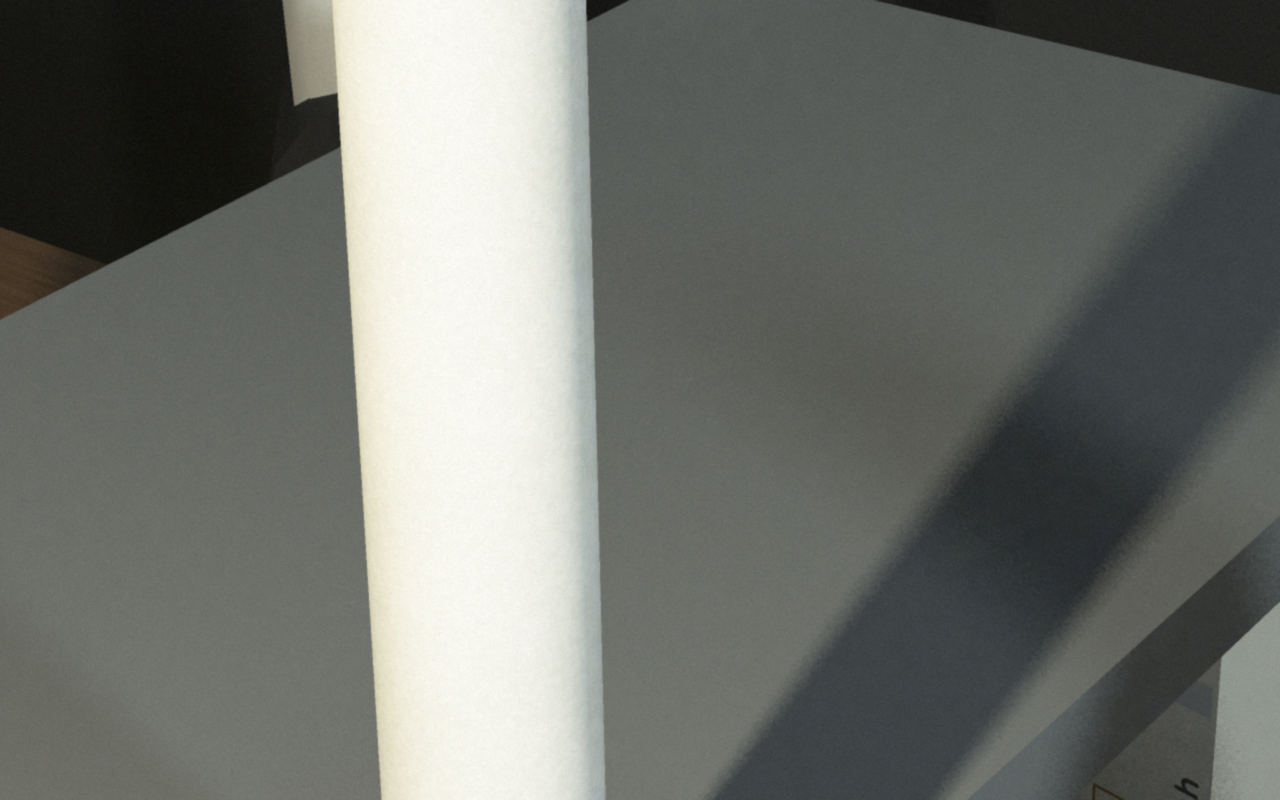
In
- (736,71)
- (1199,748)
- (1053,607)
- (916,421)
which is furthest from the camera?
(736,71)

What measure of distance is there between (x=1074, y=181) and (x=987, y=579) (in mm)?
129

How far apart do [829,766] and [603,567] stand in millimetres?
54

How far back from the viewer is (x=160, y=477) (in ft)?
1.52

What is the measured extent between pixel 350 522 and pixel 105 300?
0.268ft

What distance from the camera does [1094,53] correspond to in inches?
23.43

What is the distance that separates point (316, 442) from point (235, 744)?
0.08 metres

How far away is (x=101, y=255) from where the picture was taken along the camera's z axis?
3.895 feet

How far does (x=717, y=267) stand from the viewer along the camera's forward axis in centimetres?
51.9

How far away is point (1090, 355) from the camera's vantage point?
49.0 centimetres

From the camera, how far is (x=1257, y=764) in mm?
541

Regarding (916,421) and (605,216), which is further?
(605,216)

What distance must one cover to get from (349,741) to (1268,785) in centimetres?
19.9

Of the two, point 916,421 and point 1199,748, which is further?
point 1199,748

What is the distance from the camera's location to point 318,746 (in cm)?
40.2

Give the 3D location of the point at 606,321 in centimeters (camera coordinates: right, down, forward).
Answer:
(-0.5, -1.2, 50.3)

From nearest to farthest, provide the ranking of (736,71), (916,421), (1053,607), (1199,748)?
(1053,607)
(916,421)
(1199,748)
(736,71)

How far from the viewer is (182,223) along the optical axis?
115.3 centimetres

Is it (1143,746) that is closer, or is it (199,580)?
(199,580)

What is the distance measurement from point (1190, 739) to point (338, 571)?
0.16 metres

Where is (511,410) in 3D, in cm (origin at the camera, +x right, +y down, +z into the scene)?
(-1.1, 0.1, 27.6)

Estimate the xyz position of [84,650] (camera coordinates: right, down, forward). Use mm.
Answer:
(-70, 32, 422)

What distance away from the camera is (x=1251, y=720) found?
1.757 ft
